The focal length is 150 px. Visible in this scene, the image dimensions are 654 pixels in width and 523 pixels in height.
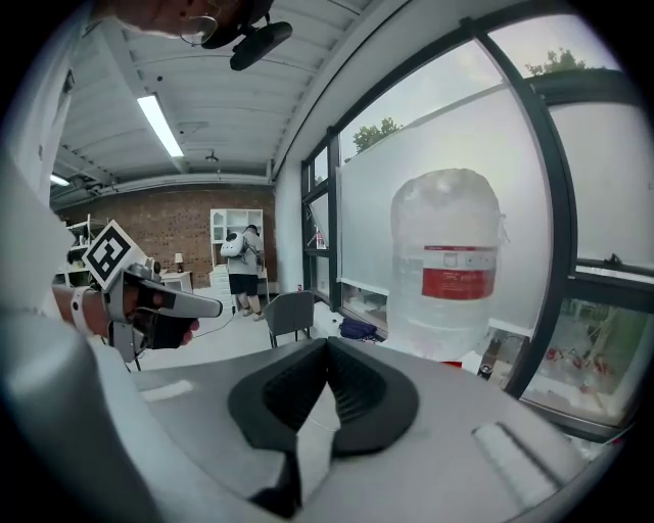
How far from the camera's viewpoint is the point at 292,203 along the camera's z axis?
2.438 metres

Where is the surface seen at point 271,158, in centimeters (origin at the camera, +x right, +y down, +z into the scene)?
(-105.8, -196.5, 254.8)

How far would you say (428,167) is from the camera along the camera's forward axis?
76.9 centimetres

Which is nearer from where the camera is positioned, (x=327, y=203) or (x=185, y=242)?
(x=327, y=203)

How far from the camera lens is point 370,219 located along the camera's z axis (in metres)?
1.273

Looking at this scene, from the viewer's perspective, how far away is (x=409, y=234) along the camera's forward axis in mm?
301

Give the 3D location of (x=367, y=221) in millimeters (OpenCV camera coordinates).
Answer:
(353, -356, 1308)

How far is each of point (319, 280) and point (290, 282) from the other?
504 mm

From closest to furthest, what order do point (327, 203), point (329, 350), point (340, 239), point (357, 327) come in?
point (329, 350), point (357, 327), point (340, 239), point (327, 203)

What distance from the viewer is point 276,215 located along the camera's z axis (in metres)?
3.052

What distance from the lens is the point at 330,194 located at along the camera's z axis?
1.645 metres

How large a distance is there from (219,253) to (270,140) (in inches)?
89.33

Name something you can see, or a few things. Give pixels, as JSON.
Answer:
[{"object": "large clear water bottle", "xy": [447, 260]}]

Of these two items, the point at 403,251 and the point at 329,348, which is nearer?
the point at 329,348

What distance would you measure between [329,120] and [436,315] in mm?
2104

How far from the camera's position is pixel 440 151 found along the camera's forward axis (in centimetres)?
67.6

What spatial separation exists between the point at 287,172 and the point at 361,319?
8.086ft

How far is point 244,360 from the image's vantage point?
0.068m
